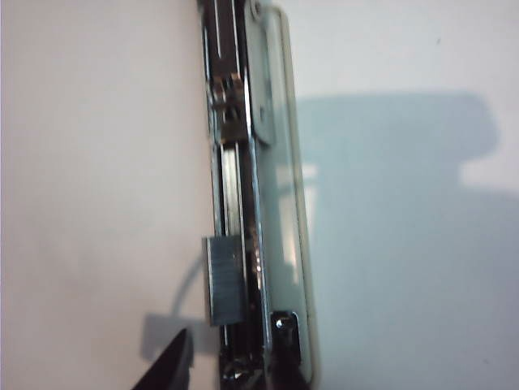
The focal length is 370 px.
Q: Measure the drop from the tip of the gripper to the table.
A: 6.2 centimeters
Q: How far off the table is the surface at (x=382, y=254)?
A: 0.0 centimeters
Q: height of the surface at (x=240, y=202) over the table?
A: 2.8 centimeters
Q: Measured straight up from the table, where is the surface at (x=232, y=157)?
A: 2.7 centimeters
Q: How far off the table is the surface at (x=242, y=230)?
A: 2.8 centimeters
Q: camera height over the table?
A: 15.4 centimeters
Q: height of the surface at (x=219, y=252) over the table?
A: 3.4 centimeters
